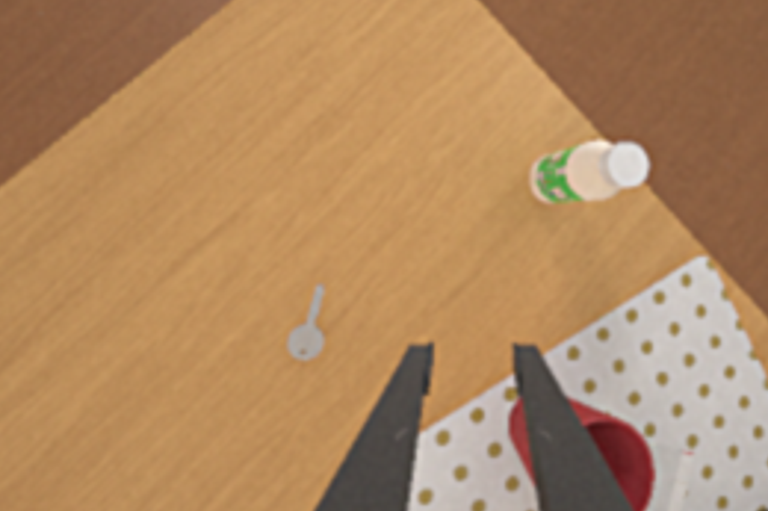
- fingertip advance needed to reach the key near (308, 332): 253 millimetres
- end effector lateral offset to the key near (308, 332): 127 millimetres left
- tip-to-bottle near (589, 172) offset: 83 millimetres right; 10 millimetres up; 242 millimetres forward
